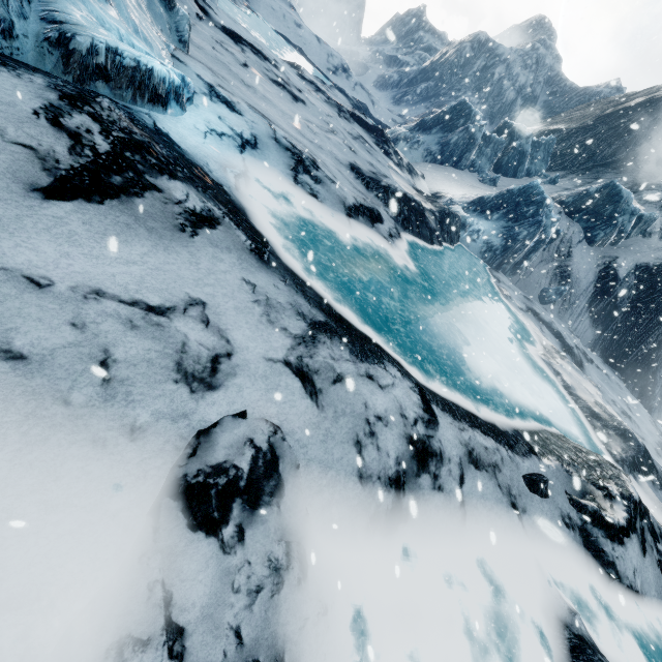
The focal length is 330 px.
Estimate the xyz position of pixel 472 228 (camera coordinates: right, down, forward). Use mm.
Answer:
(10064, -7336, 23594)

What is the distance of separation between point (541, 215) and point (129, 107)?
28.3 m

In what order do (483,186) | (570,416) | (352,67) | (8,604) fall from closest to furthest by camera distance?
(8,604)
(570,416)
(483,186)
(352,67)

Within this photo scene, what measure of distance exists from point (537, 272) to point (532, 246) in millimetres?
2343

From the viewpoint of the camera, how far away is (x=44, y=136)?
3617 millimetres

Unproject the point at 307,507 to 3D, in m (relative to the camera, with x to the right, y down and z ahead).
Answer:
(-0.24, 1.86, 3.48)

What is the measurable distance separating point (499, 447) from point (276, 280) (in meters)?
5.28

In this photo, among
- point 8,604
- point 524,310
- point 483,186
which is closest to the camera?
point 8,604

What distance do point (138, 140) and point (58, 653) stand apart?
526cm

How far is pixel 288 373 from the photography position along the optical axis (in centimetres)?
403

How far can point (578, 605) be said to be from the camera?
5.49 metres

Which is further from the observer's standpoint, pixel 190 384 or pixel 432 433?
pixel 432 433

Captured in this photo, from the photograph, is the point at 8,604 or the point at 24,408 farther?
the point at 24,408

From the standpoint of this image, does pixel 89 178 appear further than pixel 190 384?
Yes

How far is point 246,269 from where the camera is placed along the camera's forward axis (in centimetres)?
480

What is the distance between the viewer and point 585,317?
86.2 feet

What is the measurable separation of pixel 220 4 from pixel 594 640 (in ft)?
131

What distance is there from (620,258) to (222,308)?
35.3m

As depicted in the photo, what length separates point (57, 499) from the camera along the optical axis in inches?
94.6

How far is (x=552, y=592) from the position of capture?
505cm

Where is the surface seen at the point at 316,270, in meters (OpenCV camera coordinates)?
(-0.33, -1.34, 7.31)

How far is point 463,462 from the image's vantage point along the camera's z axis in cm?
539

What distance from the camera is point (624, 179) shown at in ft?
119
